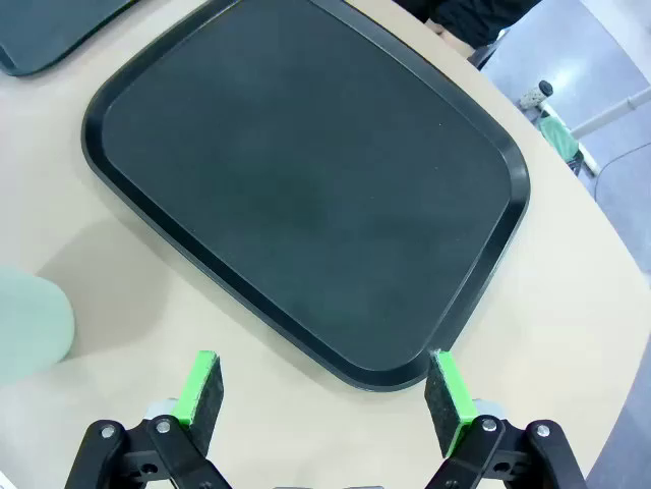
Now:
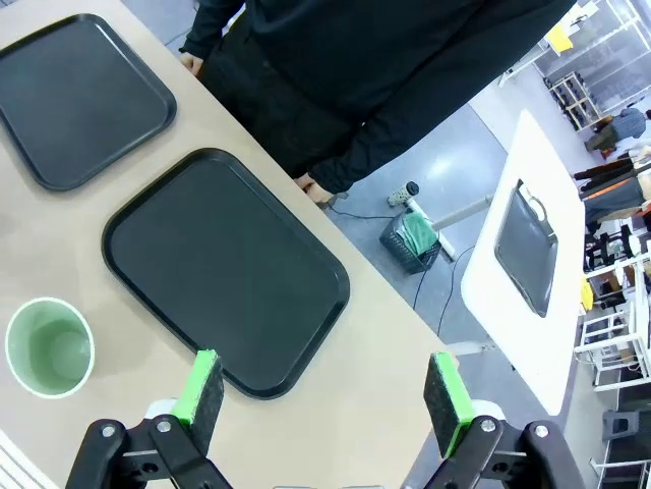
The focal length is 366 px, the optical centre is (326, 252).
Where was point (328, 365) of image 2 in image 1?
[499, 315]
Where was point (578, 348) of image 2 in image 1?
out of view
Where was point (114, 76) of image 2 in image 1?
out of view
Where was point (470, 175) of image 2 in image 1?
[600, 80]
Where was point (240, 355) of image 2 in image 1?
[341, 305]
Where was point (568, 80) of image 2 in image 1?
out of view
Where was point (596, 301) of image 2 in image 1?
out of view
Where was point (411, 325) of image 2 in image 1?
[609, 245]
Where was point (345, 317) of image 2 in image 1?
[523, 229]
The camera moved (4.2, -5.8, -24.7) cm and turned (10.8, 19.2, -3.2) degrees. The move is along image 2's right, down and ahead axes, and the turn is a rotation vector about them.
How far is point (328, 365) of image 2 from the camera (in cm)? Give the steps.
In image 1: (499, 315)
Lens distortion: too large to triangulate
Estimated depth ~ 55.5 cm
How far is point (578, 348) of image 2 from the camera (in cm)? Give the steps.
In image 1: out of view, so can't triangulate
Estimated depth ~ 298.1 cm
